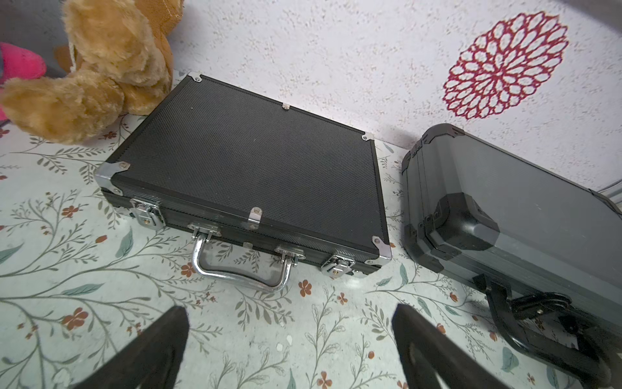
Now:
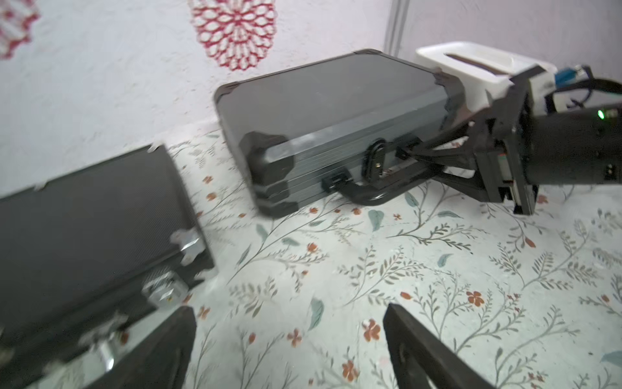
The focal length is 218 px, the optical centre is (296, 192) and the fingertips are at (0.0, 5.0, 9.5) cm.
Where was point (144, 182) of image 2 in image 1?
[354, 164]
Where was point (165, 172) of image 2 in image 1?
[371, 169]
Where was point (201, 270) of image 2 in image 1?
[360, 270]
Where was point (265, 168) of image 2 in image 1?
[462, 233]
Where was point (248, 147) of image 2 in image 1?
[462, 206]
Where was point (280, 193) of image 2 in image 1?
[445, 253]
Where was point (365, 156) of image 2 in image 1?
[537, 295]
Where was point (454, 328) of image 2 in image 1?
out of view
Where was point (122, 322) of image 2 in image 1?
[301, 258]
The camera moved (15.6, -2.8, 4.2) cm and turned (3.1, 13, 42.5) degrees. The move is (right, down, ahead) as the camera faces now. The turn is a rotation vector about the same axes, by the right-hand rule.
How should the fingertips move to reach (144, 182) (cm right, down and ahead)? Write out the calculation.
In image 1: (354, 164)
Lens distortion: small
With the camera's turn undone = (354, 164) rotated by (-3.1, -13, -42.5) degrees = (279, 162)
Shift in x = 279 - 144 = 135 px
Pixels from centre = 279 - 296 = -17 px
Depth = (focal length · move right - pixels from centre · move ahead) / shift = (218 · 15.6 - (-17) · 4.2) / 135 = (3400.8 - (-71.4)) / 135 = 3472.2 / 135 = 25.7 cm
Right of the camera = (x - centre x) · depth / focal length = (144 - 296) · 25.7 / 218 = -17.9 cm
Down from the camera = (y - centre y) · depth / focal length = (182 - 192) · 25.7 / 218 = -1.2 cm
Offset = (right, down, depth) - fingertips = (-17.9, -1.2, 25.7) - (0.0, 5.0, 9.5) = (-17.9, -6.2, 16.2) cm
Between the fingers? no
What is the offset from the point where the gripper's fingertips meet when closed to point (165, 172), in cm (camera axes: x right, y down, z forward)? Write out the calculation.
In image 1: (371, 169)
Lens distortion: small
With the camera's turn undone = (371, 169) rotated by (-3.1, -13, -42.5) degrees = (294, 155)
Shift in x = 294 - 165 = 129 px
Pixels from centre = 294 - 296 = -2 px
Depth = (focal length · move right - pixels from centre · move ahead) / shift = (218 · 15.6 - (-2) · 4.2) / 129 = (3400.8 - (-8.4)) / 129 = 3409.2 / 129 = 26.4 cm
Right of the camera = (x - centre x) · depth / focal length = (165 - 296) · 26.4 / 218 = -15.9 cm
Down from the camera = (y - centre y) · depth / focal length = (172 - 192) · 26.4 / 218 = -2.4 cm
Offset = (right, down, depth) - fingertips = (-15.9, -2.4, 26.4) - (0.0, 5.0, 9.5) = (-15.9, -7.4, 16.9) cm
Between the fingers? no
